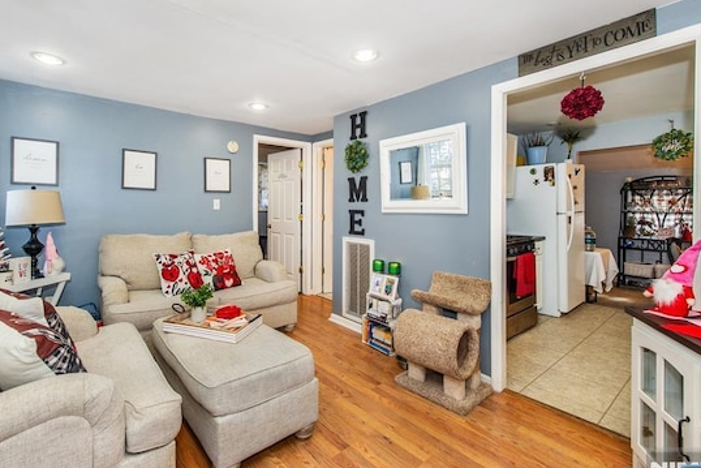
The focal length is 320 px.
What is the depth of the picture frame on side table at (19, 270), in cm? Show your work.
Edges: (19, 256), (19, 283)
Physical size: about 19.9 cm
Size in pixels = 283 - 256 = 27 px
Depth = focal length * physical size / size in pixels = 320 * 19.9 / 27 = 235.9 cm
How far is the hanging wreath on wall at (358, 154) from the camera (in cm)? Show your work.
Edges: (356, 139), (356, 173)
Physical size: about 34.4 cm
Size in pixels = 173 - 139 = 34 px
Depth = focal length * physical size / size in pixels = 320 * 34.4 / 34 = 323.8 cm
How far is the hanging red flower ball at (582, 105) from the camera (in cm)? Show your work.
Edges: (560, 103), (604, 103)
Physical size: about 26.4 cm
Size in pixels = 604 - 560 = 44 px
Depth = focal length * physical size / size in pixels = 320 * 26.4 / 44 = 192.0 cm
